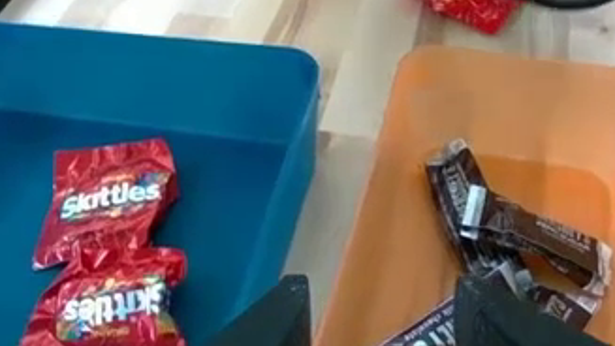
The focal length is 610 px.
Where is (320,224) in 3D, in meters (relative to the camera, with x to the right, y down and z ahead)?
(0.007, 0.028, 0.327)

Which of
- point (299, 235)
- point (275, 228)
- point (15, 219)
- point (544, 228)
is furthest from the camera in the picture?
point (15, 219)

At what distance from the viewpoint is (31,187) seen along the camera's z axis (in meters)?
0.364

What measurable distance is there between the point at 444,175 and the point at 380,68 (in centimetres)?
10.7

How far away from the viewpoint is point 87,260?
0.310 meters

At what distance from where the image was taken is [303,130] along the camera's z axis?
28.9 centimetres

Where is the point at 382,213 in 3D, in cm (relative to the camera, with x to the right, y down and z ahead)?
(3.8, 2.0, 30.1)

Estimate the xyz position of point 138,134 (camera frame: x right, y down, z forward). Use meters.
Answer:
(-0.103, -0.023, 0.379)

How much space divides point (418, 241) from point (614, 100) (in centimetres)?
11.8

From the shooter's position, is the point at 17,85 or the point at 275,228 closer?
the point at 275,228

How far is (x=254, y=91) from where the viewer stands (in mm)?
338

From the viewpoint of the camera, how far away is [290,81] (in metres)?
0.325

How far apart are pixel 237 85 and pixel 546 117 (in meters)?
0.165

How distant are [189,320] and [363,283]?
8.8 centimetres

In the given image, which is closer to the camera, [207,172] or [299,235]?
[299,235]

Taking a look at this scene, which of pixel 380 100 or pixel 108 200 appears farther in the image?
pixel 380 100

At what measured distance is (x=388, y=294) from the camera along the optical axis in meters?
0.295

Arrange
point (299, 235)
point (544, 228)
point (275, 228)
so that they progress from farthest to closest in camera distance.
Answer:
point (299, 235)
point (544, 228)
point (275, 228)

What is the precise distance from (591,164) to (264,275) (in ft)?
0.618

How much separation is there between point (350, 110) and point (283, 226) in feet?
0.383

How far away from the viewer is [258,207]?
33.6 cm

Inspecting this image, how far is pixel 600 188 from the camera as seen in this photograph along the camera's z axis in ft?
1.049

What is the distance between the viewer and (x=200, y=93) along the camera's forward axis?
0.350 m
